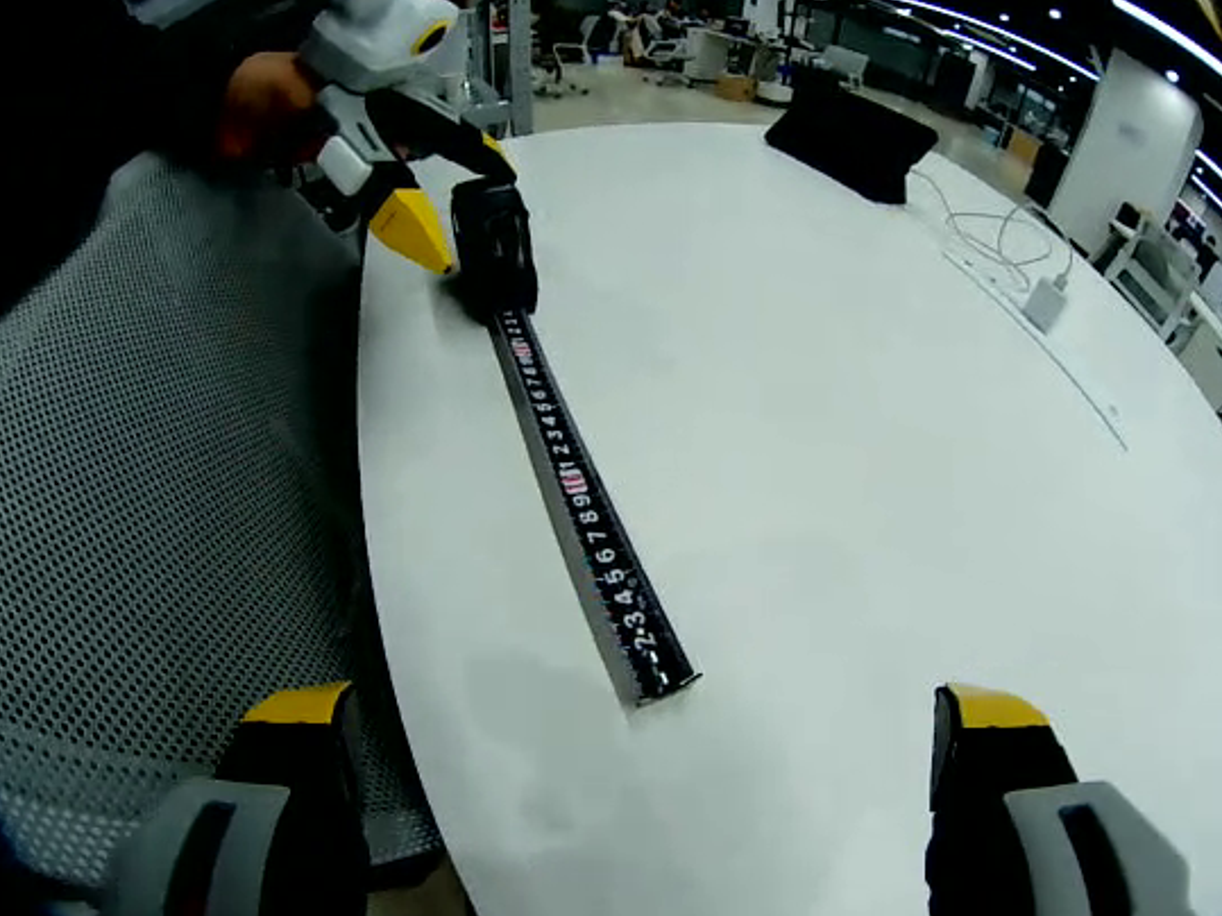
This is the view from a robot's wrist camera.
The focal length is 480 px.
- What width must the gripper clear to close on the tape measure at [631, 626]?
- Approximately 1.1 in.
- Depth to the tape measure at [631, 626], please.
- Approximately 7.1 in.
